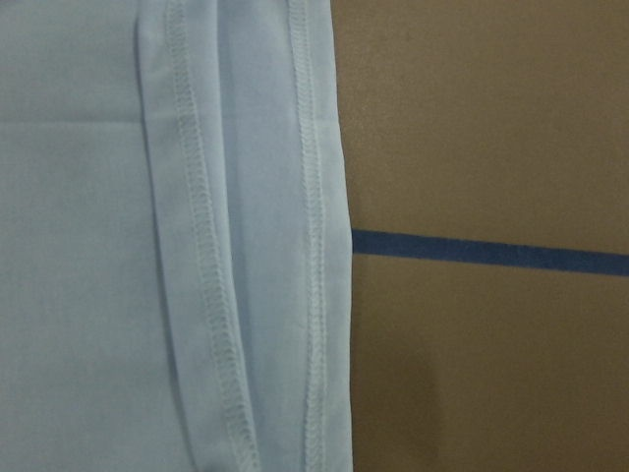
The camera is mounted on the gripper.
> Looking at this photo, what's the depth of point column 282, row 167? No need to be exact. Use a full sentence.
From the lens, point column 282, row 167 is about 18 centimeters away.
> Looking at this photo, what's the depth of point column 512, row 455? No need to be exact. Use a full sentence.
From the lens, point column 512, row 455 is about 18 centimeters away.
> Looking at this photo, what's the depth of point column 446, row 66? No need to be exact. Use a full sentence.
From the lens, point column 446, row 66 is about 21 centimeters away.
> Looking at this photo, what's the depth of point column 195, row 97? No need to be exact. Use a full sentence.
From the lens, point column 195, row 97 is about 18 centimeters away.
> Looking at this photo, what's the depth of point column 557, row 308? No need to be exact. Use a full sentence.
From the lens, point column 557, row 308 is about 20 centimeters away.
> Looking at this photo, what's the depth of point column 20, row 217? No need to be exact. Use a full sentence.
From the lens, point column 20, row 217 is about 16 centimeters away.
